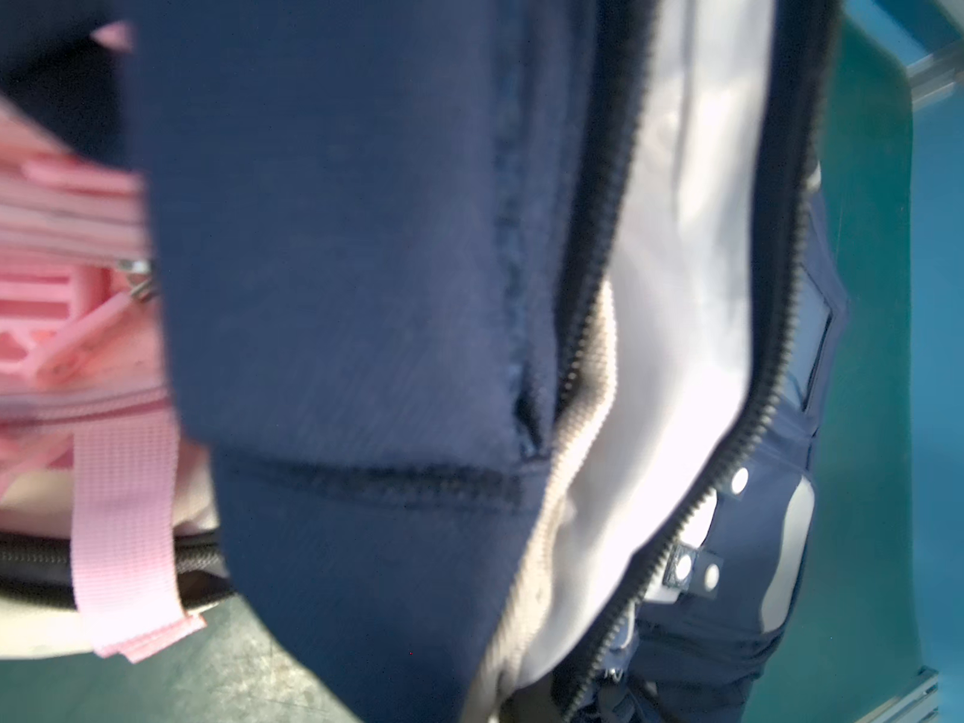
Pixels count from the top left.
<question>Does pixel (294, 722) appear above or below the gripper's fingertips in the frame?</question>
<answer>below</answer>
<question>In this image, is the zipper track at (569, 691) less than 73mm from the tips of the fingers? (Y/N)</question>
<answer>Y</answer>
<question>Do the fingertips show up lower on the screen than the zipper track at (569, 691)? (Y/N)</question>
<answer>N</answer>
